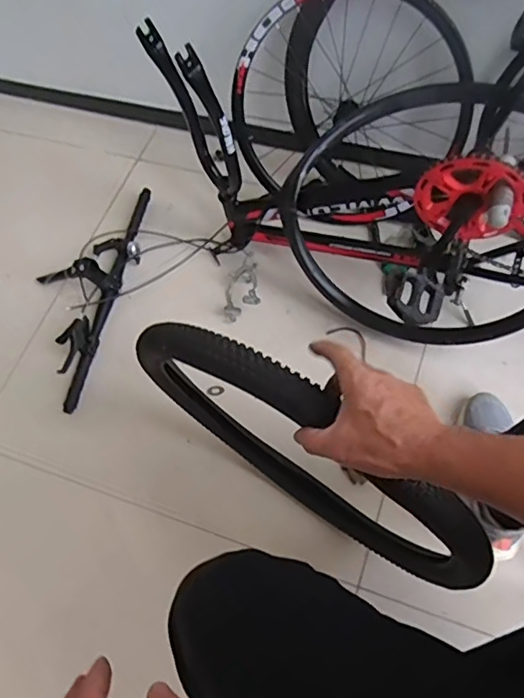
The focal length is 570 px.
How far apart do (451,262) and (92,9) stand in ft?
3.31

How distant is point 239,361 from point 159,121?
1.12m

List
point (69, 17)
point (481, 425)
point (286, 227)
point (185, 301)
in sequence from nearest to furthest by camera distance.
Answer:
point (481, 425), point (286, 227), point (185, 301), point (69, 17)

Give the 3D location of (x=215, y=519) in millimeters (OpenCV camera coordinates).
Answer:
(-84, 310, 1016)

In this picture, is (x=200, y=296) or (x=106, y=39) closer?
(x=200, y=296)

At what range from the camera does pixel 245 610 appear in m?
0.50

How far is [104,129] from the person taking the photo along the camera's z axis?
146.1 centimetres

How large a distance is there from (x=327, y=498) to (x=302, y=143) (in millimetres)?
761

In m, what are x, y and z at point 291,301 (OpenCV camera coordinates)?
(0.059, -0.096, 1.171)

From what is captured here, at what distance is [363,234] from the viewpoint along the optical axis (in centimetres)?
126.4

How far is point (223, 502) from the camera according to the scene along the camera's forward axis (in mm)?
1030

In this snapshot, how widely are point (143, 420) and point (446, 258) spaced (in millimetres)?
660

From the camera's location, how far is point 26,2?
1397mm

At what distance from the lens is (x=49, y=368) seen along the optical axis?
1.15m

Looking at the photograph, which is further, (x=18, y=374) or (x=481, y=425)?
(x=18, y=374)

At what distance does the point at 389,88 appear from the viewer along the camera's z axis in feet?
3.57

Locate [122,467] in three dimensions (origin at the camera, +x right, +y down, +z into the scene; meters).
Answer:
(-0.265, 0.225, 1.059)

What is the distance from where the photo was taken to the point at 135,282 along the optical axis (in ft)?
4.08

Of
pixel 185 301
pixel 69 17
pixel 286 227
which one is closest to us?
pixel 286 227

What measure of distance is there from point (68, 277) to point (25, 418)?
0.31 meters

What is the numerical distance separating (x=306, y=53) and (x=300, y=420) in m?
0.84

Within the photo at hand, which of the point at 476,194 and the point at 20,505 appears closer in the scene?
the point at 476,194

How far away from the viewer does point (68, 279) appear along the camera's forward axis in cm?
121.0
